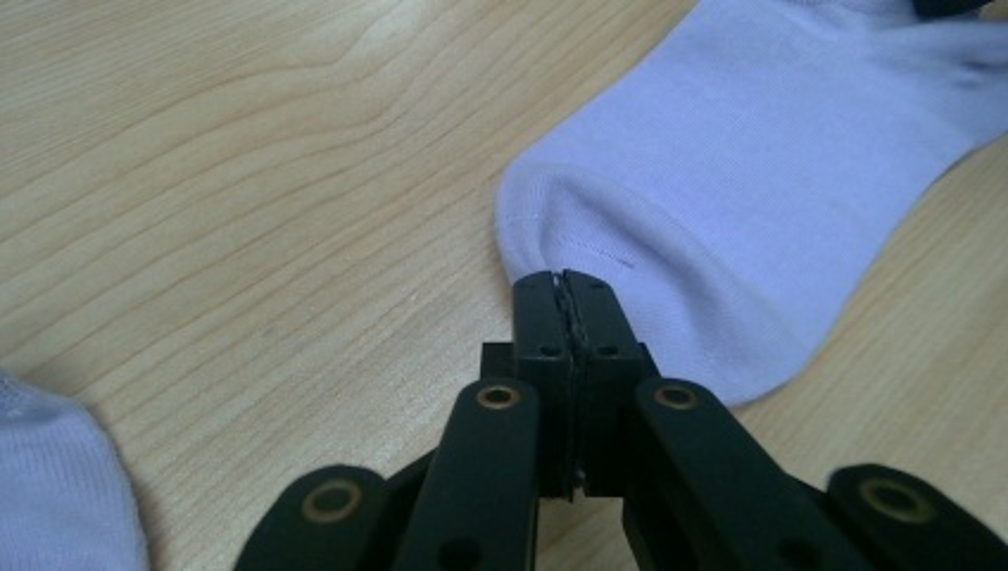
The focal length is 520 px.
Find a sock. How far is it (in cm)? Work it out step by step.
Position in the image: (723, 189)
Opposite edges: (650, 58), (875, 252)
Size in pixels = sqrt((875 - 650)**2 + (252 - 58)**2) = 297 px
Actual size ~ 8.1 cm
Depth = focal length * actual size / size in pixels = 520 * 8.1 / 297 = 14.2 cm
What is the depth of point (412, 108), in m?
0.142
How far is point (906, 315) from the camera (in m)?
0.124
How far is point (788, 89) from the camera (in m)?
0.147
